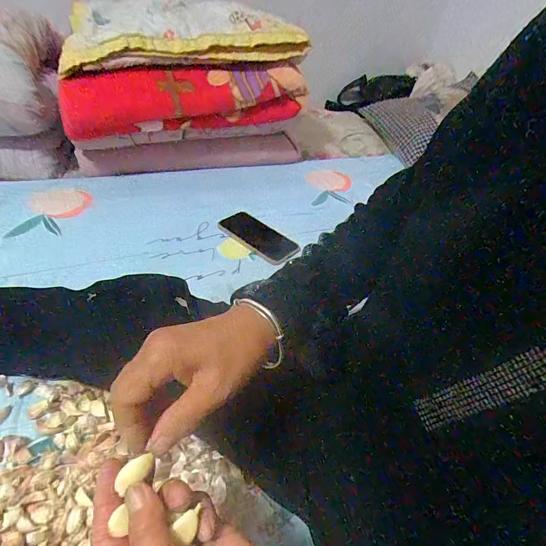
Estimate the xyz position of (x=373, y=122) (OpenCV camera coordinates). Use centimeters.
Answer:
(33.6, -50.3, 115.8)

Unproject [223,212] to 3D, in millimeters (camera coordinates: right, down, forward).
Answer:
(-109, -134, 768)

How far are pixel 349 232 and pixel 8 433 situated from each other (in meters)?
0.439

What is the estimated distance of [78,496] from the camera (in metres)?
0.336

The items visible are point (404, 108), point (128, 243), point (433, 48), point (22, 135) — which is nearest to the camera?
point (128, 243)

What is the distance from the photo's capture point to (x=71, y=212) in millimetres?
717

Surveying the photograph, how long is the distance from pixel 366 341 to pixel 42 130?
0.805 meters

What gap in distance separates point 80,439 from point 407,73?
4.974ft

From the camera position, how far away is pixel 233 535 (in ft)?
0.691

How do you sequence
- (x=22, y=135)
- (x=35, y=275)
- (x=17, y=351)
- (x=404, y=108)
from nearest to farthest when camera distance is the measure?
(x=17, y=351), (x=35, y=275), (x=22, y=135), (x=404, y=108)

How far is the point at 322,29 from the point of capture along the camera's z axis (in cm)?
88.8

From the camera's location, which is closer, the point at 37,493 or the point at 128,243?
the point at 37,493

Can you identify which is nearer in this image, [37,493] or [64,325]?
[37,493]

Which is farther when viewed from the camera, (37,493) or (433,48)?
(433,48)

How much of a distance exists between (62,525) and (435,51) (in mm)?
1753

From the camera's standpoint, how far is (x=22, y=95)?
67.9 cm

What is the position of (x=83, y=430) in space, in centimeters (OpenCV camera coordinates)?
(-21.7, 18.0, 39.6)

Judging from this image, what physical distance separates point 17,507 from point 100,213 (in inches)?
21.12

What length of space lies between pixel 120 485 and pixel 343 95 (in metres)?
1.487

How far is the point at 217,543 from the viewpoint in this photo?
205 mm

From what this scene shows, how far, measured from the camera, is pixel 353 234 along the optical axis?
310 millimetres

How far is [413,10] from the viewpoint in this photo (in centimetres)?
123.6

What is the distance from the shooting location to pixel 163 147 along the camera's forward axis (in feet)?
2.809
